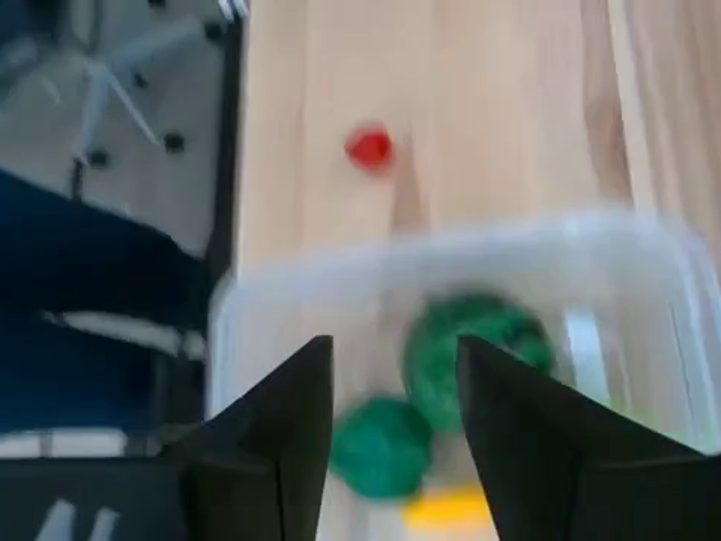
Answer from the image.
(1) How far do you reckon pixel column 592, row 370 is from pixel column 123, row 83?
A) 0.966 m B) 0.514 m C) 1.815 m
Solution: C) 1.815 m
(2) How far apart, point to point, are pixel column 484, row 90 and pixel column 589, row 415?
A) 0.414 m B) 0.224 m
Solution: B) 0.224 m
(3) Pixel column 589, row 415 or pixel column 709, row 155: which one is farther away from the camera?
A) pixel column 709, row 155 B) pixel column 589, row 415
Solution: A) pixel column 709, row 155
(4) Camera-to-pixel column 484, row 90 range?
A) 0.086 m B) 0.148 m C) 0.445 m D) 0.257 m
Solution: D) 0.257 m
